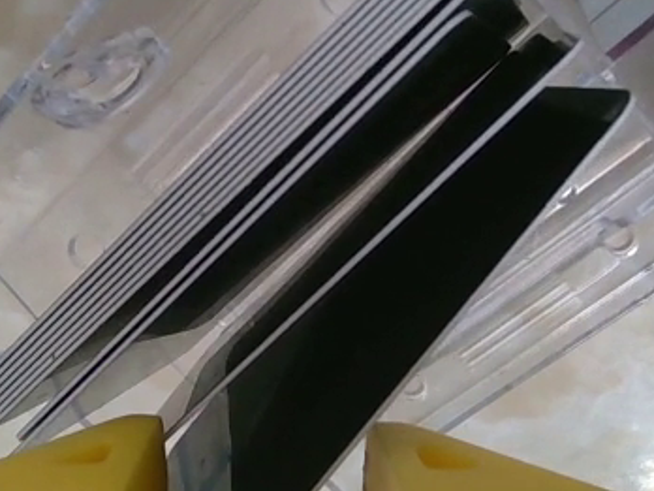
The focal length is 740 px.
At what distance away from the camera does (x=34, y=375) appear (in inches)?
3.78

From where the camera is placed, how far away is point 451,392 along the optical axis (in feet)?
0.633

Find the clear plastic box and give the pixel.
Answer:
(145, 66)

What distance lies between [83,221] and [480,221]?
0.483 ft

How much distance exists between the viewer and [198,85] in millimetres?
182

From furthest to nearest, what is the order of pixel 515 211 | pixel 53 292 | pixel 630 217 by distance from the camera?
pixel 53 292
pixel 630 217
pixel 515 211

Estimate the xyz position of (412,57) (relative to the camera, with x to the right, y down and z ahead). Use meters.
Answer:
(0.009, -0.019, 0.076)

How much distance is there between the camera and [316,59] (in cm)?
7.6

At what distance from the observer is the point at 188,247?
0.085m

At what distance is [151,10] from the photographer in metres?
0.179

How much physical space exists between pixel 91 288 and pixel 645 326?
0.135m

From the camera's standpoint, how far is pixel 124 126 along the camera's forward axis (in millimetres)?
190

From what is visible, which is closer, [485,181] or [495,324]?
[485,181]

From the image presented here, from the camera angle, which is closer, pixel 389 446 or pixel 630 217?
pixel 389 446

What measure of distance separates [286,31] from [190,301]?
0.099 meters

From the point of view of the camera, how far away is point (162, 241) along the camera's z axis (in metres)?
0.086

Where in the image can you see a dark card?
(406, 273)

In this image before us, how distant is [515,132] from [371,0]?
24mm

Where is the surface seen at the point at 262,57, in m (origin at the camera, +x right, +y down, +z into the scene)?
(-0.016, -0.046, 0.177)
